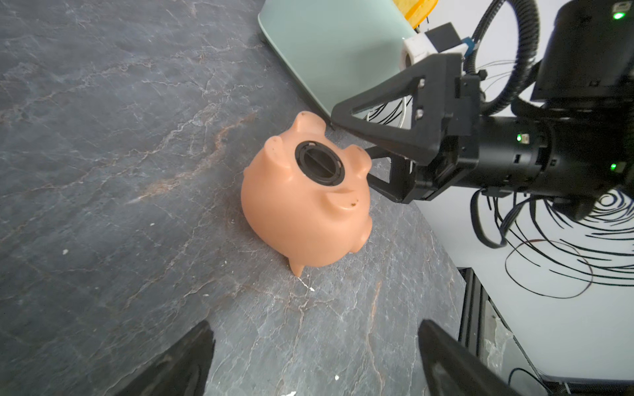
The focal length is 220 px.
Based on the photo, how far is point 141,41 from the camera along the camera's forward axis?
0.230m

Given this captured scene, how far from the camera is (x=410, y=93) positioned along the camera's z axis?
16.6 centimetres

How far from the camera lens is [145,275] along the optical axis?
156 mm

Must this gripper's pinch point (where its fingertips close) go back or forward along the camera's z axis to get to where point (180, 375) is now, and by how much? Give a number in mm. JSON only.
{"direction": "back", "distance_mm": 23}

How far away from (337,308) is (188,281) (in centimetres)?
15.3

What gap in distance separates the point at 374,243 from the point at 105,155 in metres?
0.313

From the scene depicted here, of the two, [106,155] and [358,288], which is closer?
[106,155]

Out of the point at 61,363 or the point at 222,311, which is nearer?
the point at 61,363

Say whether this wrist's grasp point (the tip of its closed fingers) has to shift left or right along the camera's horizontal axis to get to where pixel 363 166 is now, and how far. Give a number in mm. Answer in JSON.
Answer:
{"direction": "right", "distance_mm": 40}

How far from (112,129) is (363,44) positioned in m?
0.293

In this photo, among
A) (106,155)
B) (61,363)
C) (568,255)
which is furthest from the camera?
(568,255)

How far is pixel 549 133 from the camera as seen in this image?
154 millimetres

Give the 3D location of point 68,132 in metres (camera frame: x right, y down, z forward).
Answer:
(-0.181, -0.047, 0.163)

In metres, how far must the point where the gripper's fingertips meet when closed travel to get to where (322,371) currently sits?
0.147

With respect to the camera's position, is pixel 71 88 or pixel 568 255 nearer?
pixel 71 88

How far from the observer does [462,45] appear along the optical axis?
0.194 metres

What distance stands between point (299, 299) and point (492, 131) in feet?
0.686

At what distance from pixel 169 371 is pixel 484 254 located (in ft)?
1.948

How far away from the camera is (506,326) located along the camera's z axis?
1.605 ft

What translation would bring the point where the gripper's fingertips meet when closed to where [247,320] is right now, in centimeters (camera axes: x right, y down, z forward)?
(-5.6, 4.3, 8.9)

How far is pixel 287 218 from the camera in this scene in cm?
16.2

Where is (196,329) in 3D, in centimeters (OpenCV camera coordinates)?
(-4.6, 4.7, 8.6)

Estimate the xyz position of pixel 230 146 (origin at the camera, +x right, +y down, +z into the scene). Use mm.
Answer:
(-93, -56, 245)

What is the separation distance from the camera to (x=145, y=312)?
14.9 cm

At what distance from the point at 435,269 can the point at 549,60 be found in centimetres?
34.2

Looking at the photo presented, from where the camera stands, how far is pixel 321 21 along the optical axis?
11.94 inches

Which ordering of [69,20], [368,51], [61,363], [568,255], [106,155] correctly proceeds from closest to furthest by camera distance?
1. [61,363]
2. [106,155]
3. [69,20]
4. [368,51]
5. [568,255]
